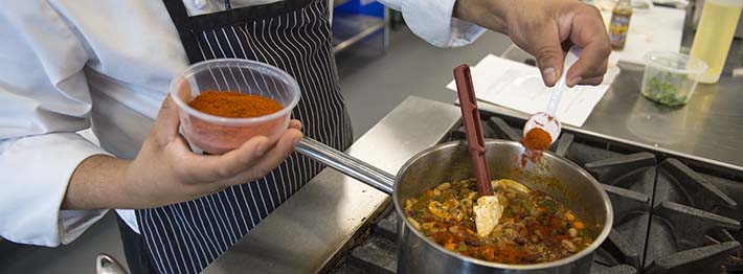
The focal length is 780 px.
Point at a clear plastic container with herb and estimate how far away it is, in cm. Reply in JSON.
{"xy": [671, 77], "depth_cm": 124.6}
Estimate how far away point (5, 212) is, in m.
0.805
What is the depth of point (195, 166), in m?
0.686
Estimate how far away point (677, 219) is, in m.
0.921
